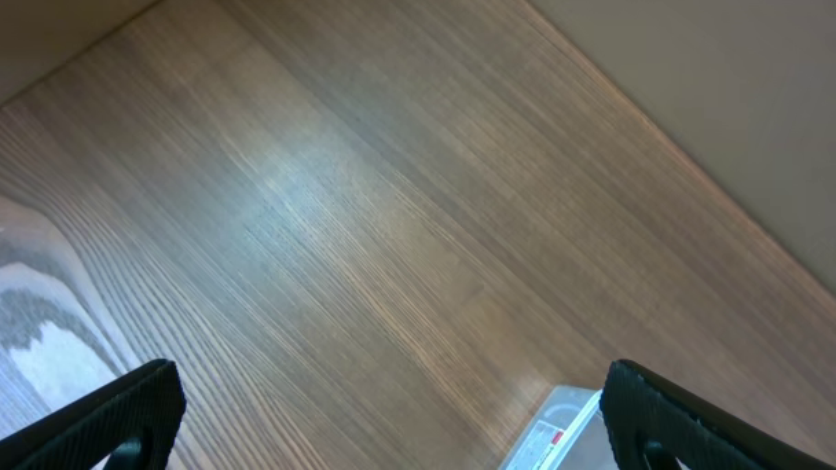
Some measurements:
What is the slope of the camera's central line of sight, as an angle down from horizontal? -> 76°
